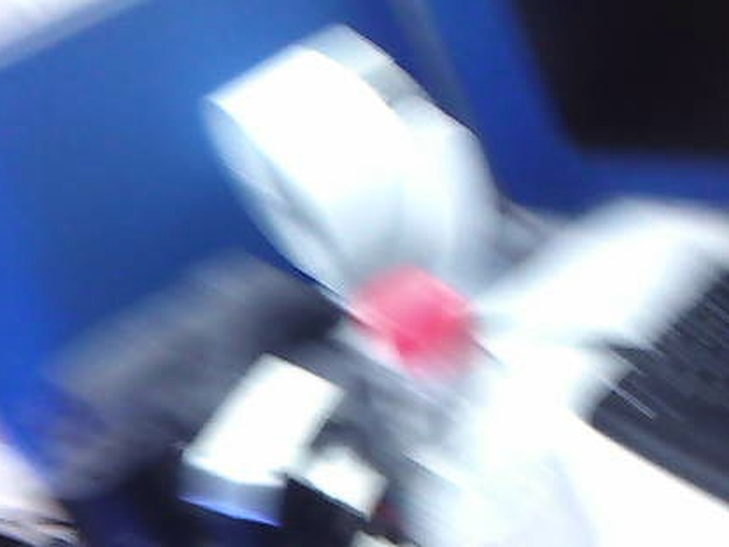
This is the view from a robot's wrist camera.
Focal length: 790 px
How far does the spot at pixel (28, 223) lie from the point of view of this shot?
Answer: Estimated at 742 millimeters.
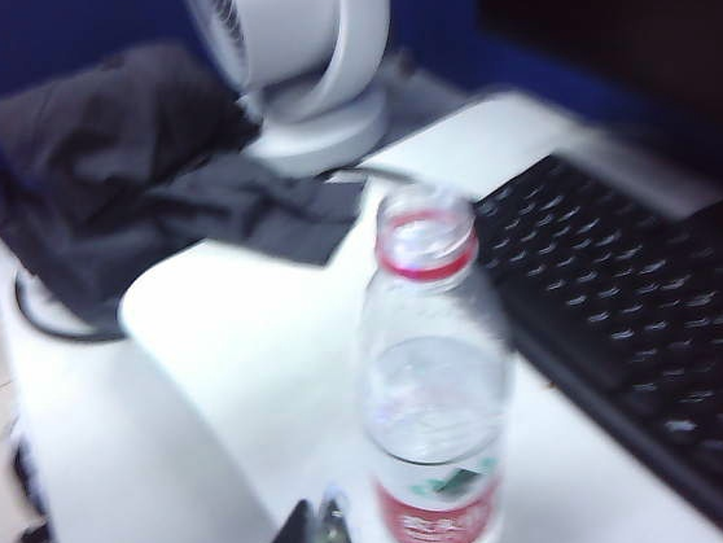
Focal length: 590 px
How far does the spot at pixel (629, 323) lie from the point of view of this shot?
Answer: Estimated at 377 millimeters.
